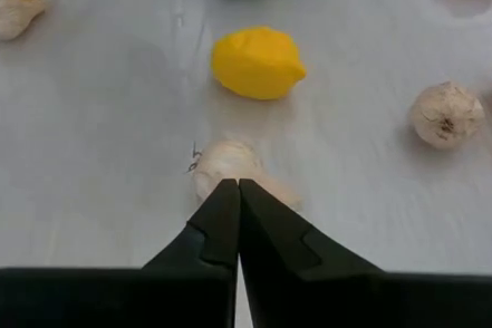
To grab the lemon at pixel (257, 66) from the side while staying clear of the garlic bulb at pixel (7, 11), approach from its left or right side, camera's view?
=> right
In photo terms, if a rope tied to the garlic bulb is pulled leftwards, does the garlic bulb move toward the centre or away from the centre?
=> away from the centre
